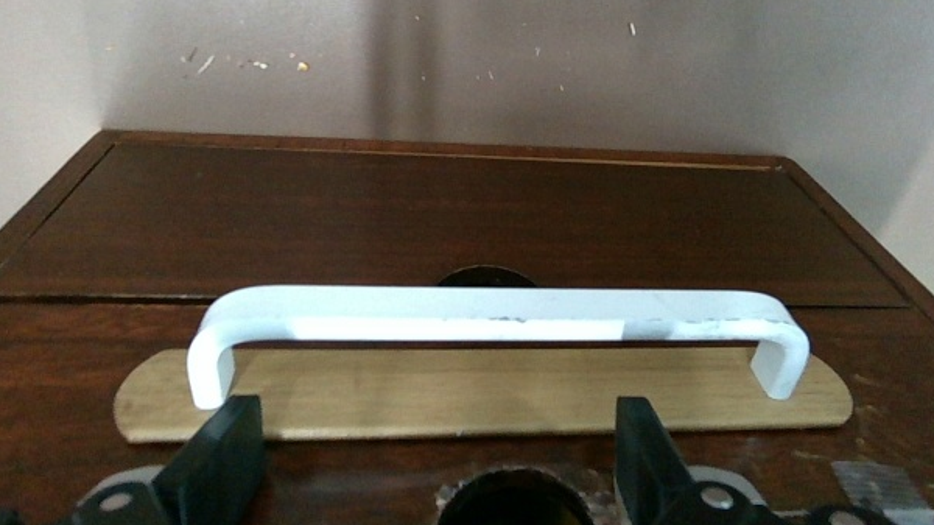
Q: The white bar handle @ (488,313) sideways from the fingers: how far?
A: Right: 1.3 cm
